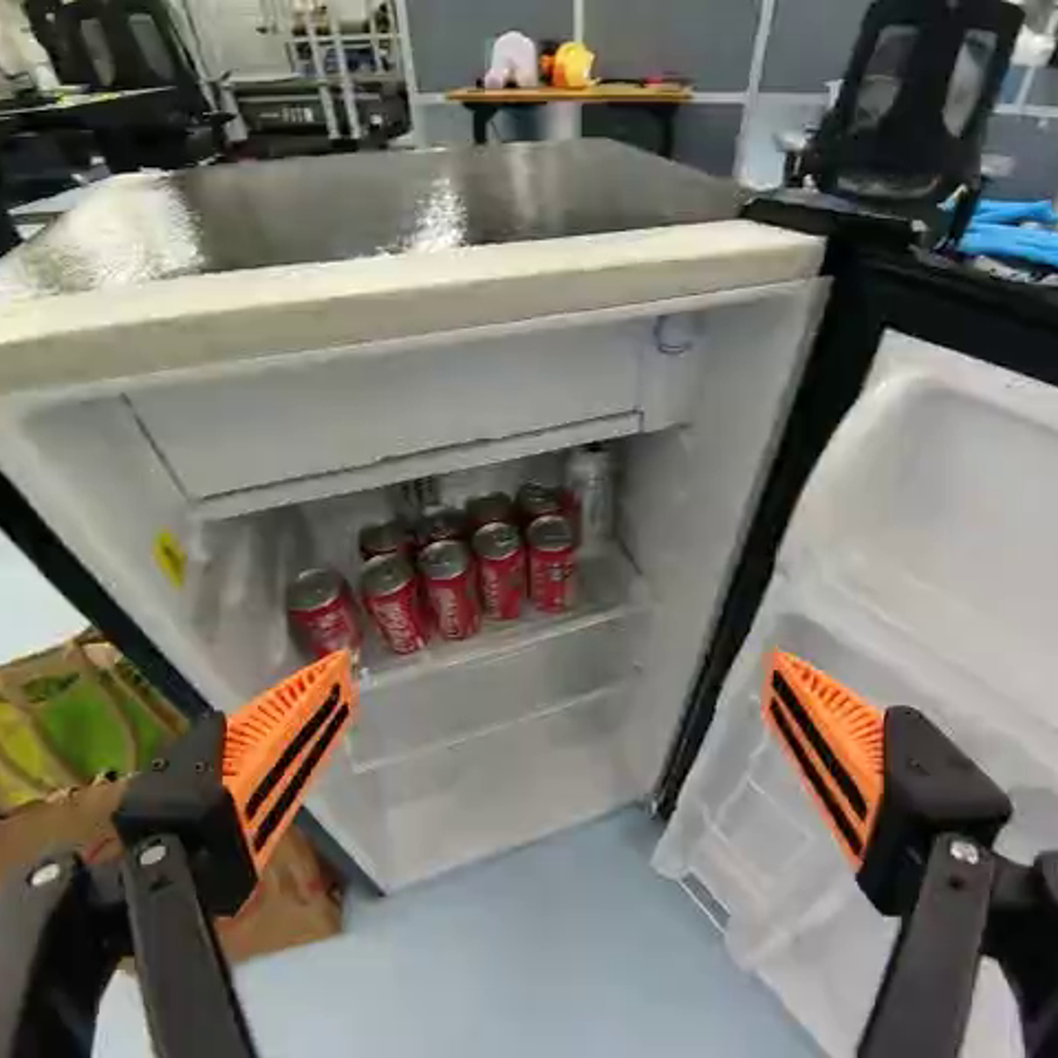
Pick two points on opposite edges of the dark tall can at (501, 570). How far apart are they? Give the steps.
Actual size ≈ 10.9 cm
Edges: (494, 522), (508, 618)
Size in the image = √((508 − 494)² + (618 − 522)²) = 97 px
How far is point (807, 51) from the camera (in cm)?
231.7
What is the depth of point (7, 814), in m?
0.514
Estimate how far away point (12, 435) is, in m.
0.220
